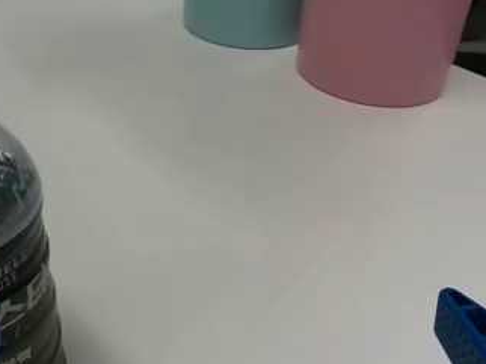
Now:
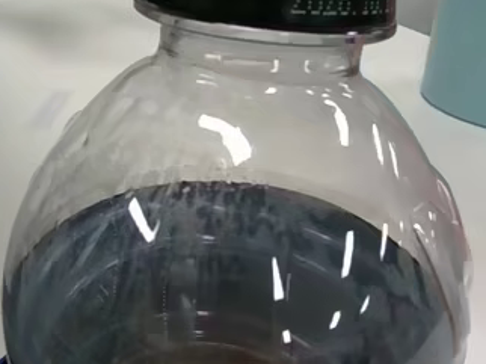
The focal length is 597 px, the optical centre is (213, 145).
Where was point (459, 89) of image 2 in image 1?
[206, 19]
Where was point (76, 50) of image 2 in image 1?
out of view
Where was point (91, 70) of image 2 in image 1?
out of view
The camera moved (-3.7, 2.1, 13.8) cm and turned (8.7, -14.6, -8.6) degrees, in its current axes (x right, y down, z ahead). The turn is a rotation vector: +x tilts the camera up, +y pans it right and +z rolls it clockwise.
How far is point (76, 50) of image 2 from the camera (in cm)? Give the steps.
In image 1: out of view, so can't triangulate
Depth by eye ≈ 60.4 cm
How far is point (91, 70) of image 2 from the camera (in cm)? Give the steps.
In image 1: out of view, so can't triangulate
Depth by eye ≈ 55.1 cm
